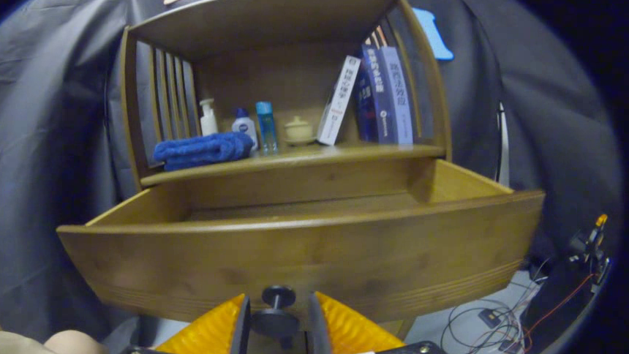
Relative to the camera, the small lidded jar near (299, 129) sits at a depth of 0.584 metres.
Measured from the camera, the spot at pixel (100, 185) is 0.564 metres away.
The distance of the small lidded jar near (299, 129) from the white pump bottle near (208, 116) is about 0.252 metres.
